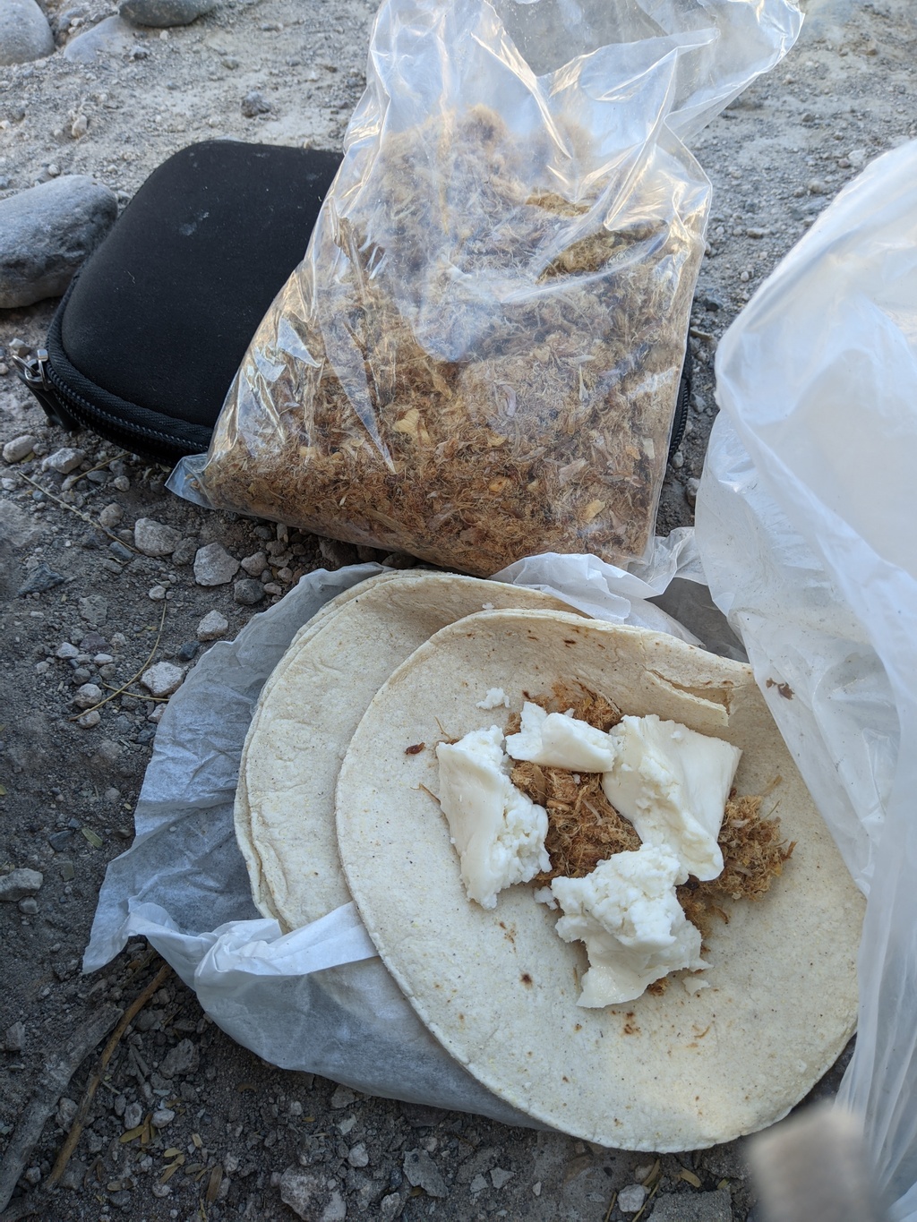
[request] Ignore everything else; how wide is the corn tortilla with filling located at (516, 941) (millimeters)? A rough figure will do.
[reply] 145 millimetres
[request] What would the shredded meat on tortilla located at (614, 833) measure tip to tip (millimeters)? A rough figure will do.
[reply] 78 millimetres
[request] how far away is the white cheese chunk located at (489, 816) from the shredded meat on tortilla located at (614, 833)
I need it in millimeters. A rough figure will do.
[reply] 33 millimetres
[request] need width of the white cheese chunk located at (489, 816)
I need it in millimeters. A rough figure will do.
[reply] 25 millimetres
